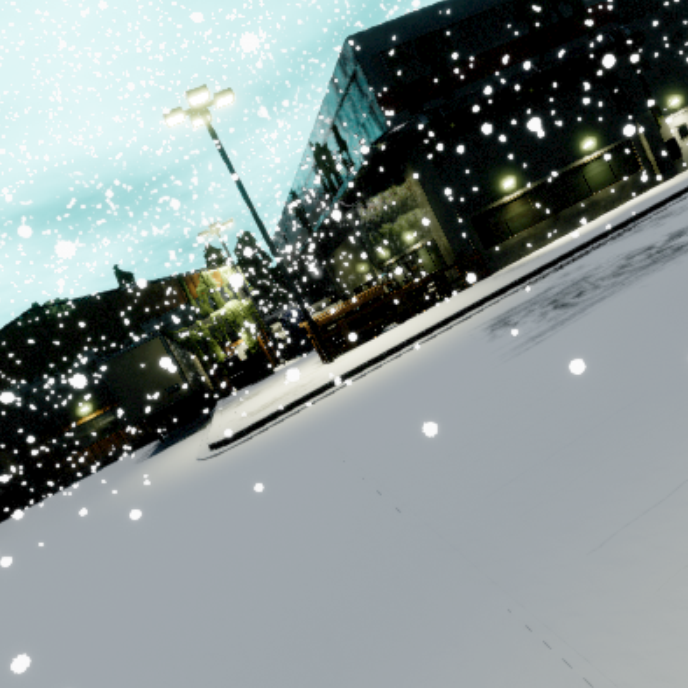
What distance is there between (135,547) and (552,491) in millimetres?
7583

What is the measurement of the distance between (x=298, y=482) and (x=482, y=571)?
479 centimetres

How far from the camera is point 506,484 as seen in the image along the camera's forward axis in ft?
15.7

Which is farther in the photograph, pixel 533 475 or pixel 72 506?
pixel 72 506

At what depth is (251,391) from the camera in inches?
1011

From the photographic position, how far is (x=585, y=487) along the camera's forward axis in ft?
13.4

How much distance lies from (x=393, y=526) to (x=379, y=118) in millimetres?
20819

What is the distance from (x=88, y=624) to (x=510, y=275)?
15.3m

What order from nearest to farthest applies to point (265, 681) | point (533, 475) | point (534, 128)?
point (265, 681) < point (533, 475) < point (534, 128)

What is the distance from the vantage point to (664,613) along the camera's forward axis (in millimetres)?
2650

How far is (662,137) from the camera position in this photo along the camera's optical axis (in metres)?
25.0

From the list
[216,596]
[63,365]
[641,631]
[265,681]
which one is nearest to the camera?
[641,631]

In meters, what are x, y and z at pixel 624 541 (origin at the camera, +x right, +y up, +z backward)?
(1.71, -1.20, -3.30)

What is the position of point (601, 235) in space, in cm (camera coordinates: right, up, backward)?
(811, 340, -1701)

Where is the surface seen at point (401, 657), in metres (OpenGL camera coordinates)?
(0.36, -1.89, -3.38)

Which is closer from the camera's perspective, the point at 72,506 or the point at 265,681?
the point at 265,681

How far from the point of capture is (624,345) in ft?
22.1

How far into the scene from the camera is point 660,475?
12.3 ft

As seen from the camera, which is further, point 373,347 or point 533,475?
point 373,347

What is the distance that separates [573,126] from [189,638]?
25387mm

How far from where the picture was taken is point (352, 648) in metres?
3.73

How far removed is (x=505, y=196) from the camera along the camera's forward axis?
76.8 feet

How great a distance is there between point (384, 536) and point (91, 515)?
12790mm
